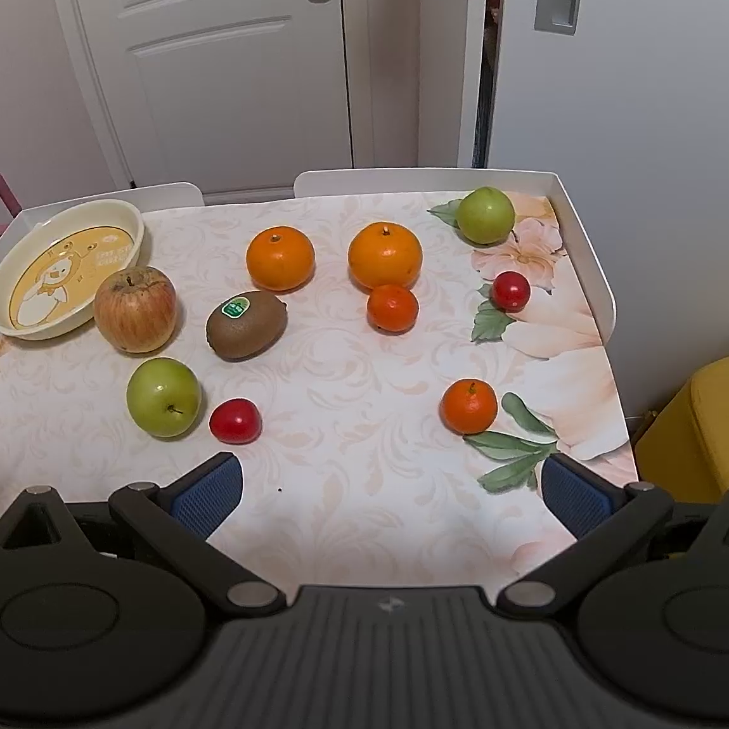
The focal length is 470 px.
Q: Jaw opening for the kiwi at (247, 323)? [meters] Format: JSON
A: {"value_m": 0.064}
Q: Who's farther from the camera here, the kiwi at (247, 323) or the green apple at (162, 392)? Format: JSON
A: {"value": "kiwi"}
Q: What's the 3D distance the kiwi at (247, 323) to the green apple at (162, 392)? [meters] Format: JSON
A: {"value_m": 0.081}
